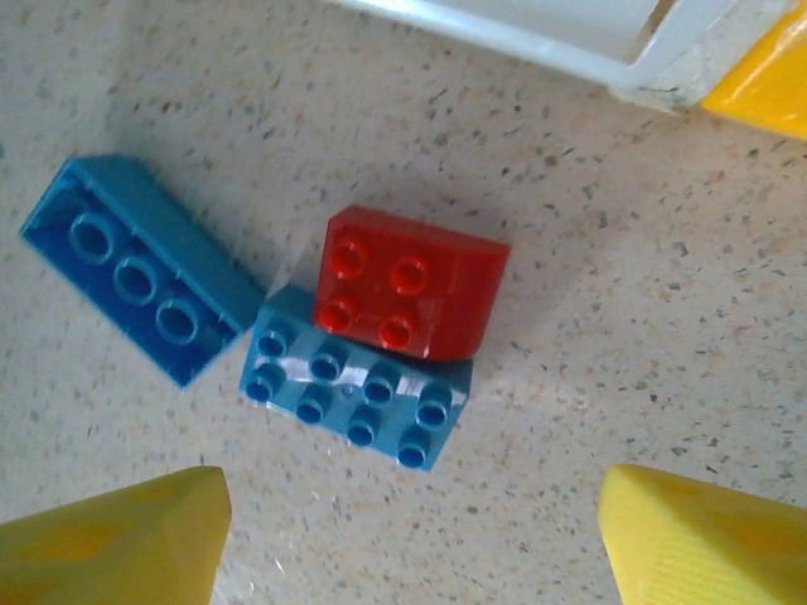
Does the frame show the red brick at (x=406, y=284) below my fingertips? No.
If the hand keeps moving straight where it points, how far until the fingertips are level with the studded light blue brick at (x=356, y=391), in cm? The forward distance from the fingertips along the gripper's pointing direction to the studded light blue brick at (x=356, y=391) is 5 cm.
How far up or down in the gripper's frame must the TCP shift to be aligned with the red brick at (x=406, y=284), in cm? The gripper's vertical error to the red brick at (x=406, y=284), expressed in its own frame, is 2 cm up.
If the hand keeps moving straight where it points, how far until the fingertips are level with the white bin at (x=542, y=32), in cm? The forward distance from the fingertips along the gripper's pointing direction to the white bin at (x=542, y=32) is 3 cm.
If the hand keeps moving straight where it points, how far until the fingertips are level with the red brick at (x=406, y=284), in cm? The forward distance from the fingertips along the gripper's pointing direction to the red brick at (x=406, y=284) is 5 cm.
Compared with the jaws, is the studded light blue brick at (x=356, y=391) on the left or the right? The studded light blue brick at (x=356, y=391) is positioned to the gripper's left.
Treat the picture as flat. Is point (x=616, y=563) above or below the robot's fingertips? Point (x=616, y=563) appears below the robot's fingertips in the picture.
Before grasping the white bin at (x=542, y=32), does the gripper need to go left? no
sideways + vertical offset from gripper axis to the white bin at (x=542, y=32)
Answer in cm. The alignment correction needed for the white bin at (x=542, y=32) in the gripper's own frame is 2 cm to the right and 8 cm up.
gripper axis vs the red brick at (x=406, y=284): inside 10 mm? no
